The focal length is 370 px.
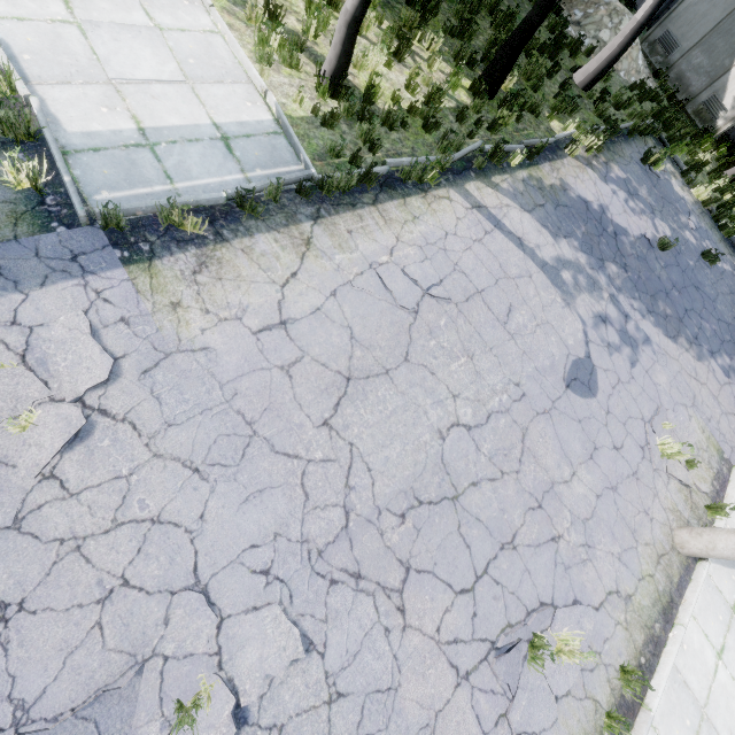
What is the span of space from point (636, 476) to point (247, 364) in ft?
23.3

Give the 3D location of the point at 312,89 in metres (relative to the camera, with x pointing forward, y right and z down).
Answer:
(6.44, -0.96, -4.88)

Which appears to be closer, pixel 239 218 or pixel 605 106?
pixel 239 218

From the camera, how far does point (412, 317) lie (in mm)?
5703

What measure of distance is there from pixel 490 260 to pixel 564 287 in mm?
1991

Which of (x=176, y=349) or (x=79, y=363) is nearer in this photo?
(x=79, y=363)

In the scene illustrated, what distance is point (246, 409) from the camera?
420 cm

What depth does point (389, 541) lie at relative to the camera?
4402 mm

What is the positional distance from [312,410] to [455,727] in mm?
3829

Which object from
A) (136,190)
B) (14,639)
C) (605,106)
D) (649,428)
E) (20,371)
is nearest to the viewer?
(14,639)

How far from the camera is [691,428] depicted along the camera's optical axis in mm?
7926

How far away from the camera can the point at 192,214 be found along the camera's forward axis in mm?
4699

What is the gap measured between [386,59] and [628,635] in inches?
427

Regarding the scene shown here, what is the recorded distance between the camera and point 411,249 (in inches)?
243

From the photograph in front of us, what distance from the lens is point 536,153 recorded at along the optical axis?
9.12 meters

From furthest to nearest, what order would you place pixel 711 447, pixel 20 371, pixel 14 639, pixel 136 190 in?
pixel 711 447 → pixel 136 190 → pixel 20 371 → pixel 14 639

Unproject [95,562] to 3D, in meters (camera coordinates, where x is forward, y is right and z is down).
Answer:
(3.23, -2.39, 1.71)

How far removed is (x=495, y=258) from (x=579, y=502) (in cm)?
452

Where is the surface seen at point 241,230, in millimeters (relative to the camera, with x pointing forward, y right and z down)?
(4926, -1686, -1839)

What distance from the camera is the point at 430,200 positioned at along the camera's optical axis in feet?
22.3

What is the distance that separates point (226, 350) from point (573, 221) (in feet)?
28.5

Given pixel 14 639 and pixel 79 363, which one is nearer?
pixel 14 639

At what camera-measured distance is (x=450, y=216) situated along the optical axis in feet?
22.7
